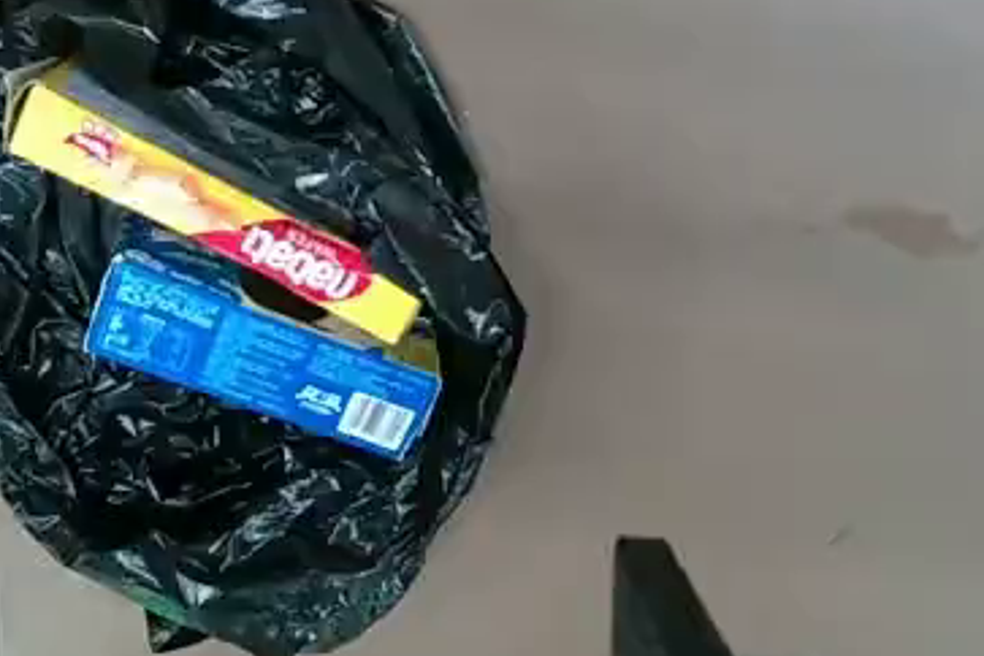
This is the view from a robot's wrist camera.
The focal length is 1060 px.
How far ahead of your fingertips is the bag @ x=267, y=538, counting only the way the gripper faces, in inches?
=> About 15.5 inches.
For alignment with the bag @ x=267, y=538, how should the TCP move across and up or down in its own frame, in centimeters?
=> Left 5.2 centimeters; down 17.7 centimeters.
